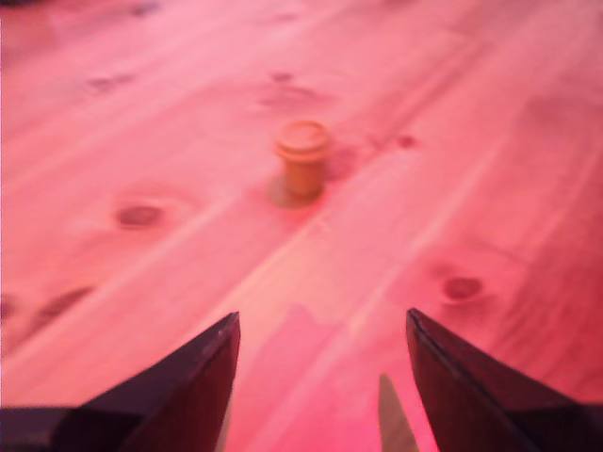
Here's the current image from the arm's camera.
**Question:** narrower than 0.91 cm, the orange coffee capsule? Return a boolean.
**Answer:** False

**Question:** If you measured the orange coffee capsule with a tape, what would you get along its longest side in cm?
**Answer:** 3.7

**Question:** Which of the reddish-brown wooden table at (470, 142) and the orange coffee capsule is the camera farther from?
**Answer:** reddish-brown wooden table

